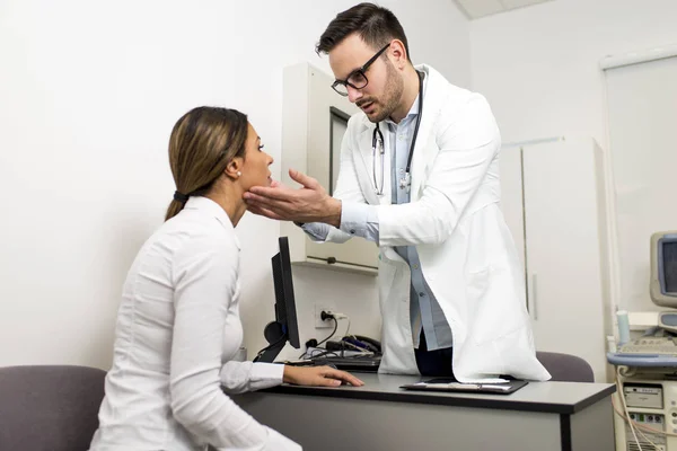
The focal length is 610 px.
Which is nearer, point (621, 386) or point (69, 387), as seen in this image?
point (69, 387)

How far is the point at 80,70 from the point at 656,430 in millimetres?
2509

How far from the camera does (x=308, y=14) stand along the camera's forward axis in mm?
2383

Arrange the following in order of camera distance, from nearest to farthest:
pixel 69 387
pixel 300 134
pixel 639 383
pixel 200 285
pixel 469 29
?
pixel 200 285 → pixel 69 387 → pixel 300 134 → pixel 639 383 → pixel 469 29

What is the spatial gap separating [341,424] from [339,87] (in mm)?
1406

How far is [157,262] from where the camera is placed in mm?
1073

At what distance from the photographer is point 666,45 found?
3502 millimetres

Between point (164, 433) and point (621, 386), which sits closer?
point (164, 433)

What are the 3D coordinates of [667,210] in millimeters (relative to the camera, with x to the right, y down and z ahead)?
(1841, -85, 3430)

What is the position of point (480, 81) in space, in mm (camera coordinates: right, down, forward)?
(946, -961, 4094)

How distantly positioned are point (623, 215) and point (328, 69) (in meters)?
2.08

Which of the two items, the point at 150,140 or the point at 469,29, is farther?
the point at 469,29

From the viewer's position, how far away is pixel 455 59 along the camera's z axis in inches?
153

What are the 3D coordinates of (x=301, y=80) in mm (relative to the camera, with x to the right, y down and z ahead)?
(-129, -508, 2148)

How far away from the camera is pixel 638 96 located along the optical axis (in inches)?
142

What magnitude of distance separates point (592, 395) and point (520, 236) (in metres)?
2.32

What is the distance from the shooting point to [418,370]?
1609 millimetres

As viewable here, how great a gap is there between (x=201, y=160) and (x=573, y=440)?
2.88 feet

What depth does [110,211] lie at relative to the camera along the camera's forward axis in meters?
1.49

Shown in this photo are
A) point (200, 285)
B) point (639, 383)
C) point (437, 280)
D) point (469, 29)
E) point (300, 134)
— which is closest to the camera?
point (200, 285)

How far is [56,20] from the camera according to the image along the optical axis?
138cm

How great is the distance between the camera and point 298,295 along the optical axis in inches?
85.0

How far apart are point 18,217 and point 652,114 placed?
11.2 ft
